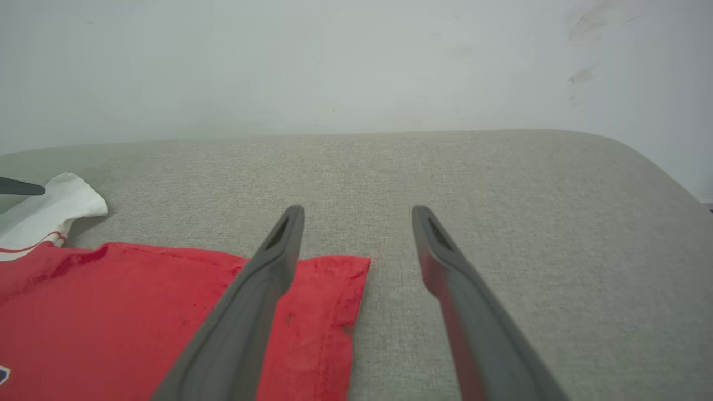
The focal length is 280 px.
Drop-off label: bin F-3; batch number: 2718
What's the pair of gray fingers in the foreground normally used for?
Gripping and picking up objects
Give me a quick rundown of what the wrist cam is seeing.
Two gray gripper fingers point toward a gray, fabric-like surface that backs onto a pale wall. A red piece of cloth lies at the lower left, with a white cloth with red trim next to it at the left edge. The right side of the surface is clear.
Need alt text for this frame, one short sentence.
Robot gripper over a gray surface with red and white cloth on the left.
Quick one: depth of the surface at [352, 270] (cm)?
18.6 cm
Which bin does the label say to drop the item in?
The label says bin F-3.
